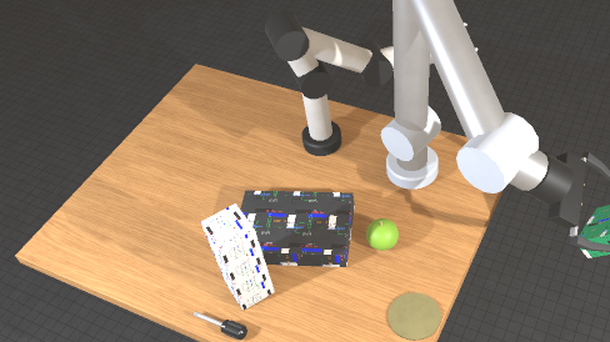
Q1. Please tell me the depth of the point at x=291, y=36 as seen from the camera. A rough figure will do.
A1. I'd say 1.3 m.

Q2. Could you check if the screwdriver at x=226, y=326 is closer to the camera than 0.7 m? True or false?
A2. False

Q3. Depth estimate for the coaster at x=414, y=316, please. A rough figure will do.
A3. It's 1.2 m away.

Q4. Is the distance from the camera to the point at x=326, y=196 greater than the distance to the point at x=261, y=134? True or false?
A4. False

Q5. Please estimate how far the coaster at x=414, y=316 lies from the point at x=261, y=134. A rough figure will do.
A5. It's about 0.6 m.

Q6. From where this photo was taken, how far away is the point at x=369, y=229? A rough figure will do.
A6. Somewhere near 1.3 m.

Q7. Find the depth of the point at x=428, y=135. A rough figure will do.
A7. 1.3 m from the camera.

